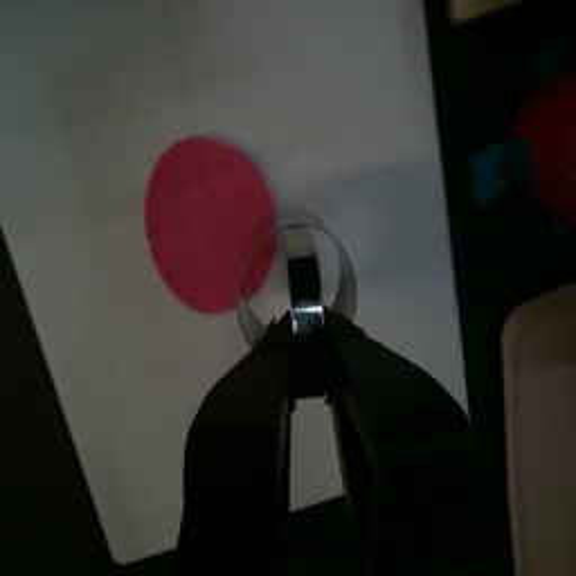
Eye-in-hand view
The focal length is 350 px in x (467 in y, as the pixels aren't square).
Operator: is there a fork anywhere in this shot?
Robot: No, there's no fork in view.
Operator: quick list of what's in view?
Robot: Pinkish-red flat disc, metal ring, white board, gripper, red object with blue patch
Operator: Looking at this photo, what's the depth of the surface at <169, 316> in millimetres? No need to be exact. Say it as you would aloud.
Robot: two hundred thirty-four millimetres
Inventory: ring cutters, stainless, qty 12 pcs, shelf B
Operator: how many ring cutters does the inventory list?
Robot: 12 pcs
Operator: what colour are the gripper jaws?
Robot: The gripper jaws are black.
